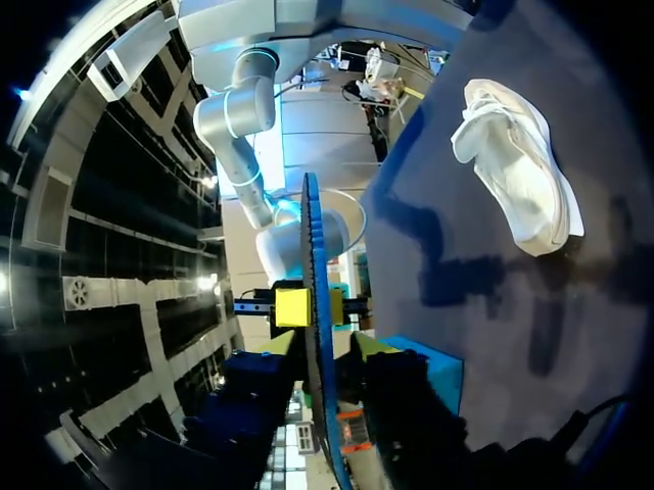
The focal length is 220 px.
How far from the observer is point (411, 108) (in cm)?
162.5

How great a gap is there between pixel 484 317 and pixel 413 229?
341mm

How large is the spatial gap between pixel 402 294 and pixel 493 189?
1.823 ft

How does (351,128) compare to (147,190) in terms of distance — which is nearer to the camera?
(351,128)

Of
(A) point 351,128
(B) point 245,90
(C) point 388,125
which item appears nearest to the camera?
(B) point 245,90

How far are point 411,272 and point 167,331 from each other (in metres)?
5.738

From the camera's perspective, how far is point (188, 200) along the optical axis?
4.991 metres

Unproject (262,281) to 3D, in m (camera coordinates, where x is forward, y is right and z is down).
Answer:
(2.250, -0.680, 0.336)

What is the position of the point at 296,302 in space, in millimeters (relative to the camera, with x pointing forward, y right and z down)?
(120, -16, 30)

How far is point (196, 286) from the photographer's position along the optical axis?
536.4 cm

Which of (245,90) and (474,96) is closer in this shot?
(474,96)

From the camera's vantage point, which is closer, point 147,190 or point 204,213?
point 147,190

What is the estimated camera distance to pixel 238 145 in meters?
0.429

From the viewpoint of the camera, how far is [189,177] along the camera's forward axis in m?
4.877

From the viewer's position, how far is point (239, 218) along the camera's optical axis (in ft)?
7.101

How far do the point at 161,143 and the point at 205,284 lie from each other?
4.219 m

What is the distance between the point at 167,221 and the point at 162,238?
451 mm

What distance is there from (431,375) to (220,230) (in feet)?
21.127

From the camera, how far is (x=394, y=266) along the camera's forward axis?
0.752 m

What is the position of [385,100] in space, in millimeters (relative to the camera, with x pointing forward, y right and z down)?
(1921, 676, -1671)

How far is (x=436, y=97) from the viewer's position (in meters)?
0.361

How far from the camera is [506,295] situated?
26.6 centimetres

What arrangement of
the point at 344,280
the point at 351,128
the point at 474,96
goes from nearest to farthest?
1. the point at 474,96
2. the point at 344,280
3. the point at 351,128
